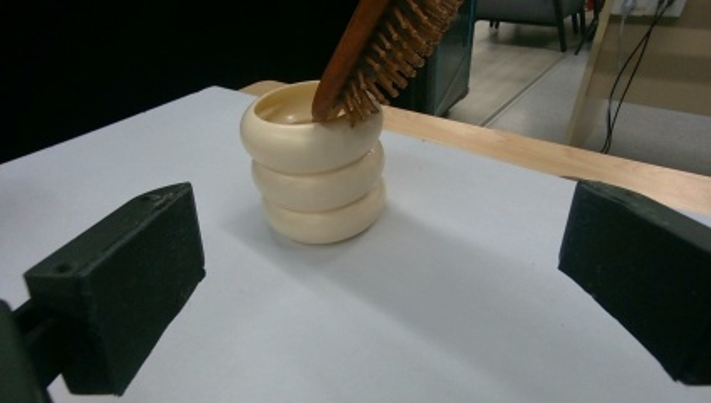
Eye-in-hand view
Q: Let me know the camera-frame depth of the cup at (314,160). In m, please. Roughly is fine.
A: 0.23
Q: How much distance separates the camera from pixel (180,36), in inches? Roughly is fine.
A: 43
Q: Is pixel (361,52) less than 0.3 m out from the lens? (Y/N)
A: Y
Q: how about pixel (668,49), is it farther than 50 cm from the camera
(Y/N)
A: Y
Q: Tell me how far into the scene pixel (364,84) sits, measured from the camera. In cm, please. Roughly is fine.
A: 20
